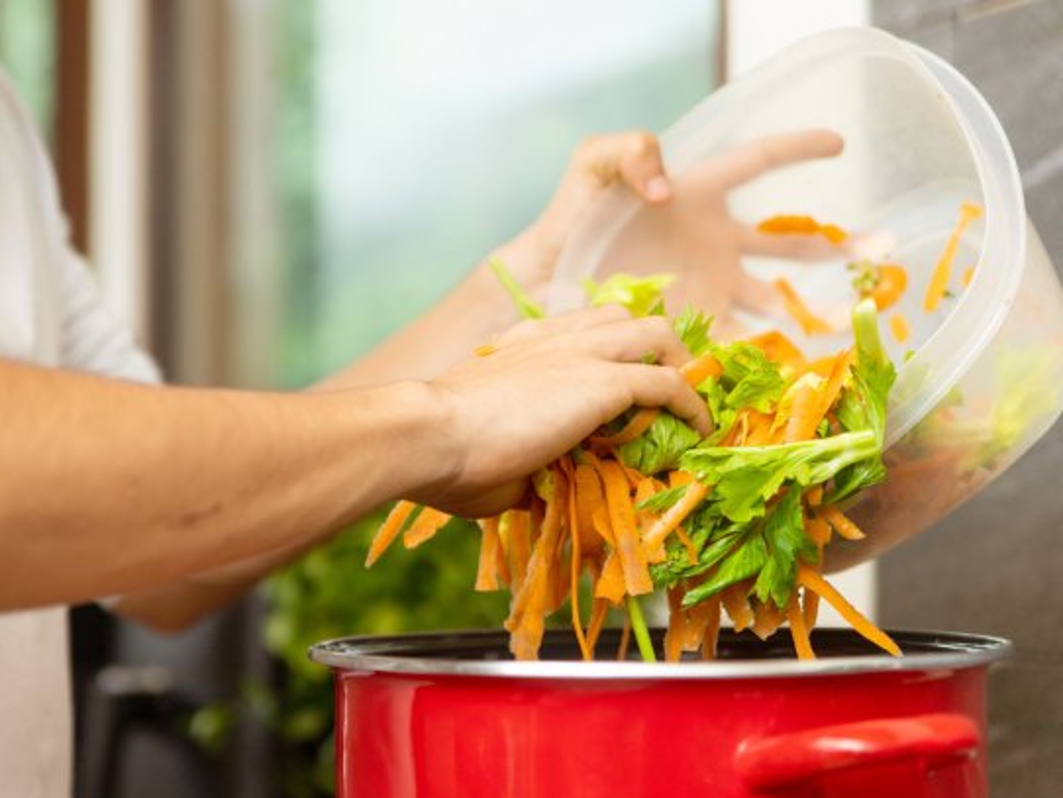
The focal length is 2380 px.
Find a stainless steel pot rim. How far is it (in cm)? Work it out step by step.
Position in the image: (575, 669)
Edges: (310, 657), (1011, 651)
Apparent span = √((1011 − 310)² + (657 − 651)²) = 701 px
True span ≈ 24.8 cm
Distance from the camera = focal length × true span ÷ apparent span = 2380 × 24.8 ÷ 701 = 84.2 cm
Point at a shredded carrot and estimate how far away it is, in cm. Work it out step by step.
Position in the image: (948, 257)
Edges: (928, 310), (971, 204)
Apparent span = √((971 − 928)² + (310 − 204)²) = 114 px
True span ≈ 4.6 cm
Distance from the camera = focal length × true span ÷ apparent span = 2380 × 4.6 ÷ 114 = 96.0 cm
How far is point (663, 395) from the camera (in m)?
0.864
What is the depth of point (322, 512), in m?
0.827
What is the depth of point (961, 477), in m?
0.888
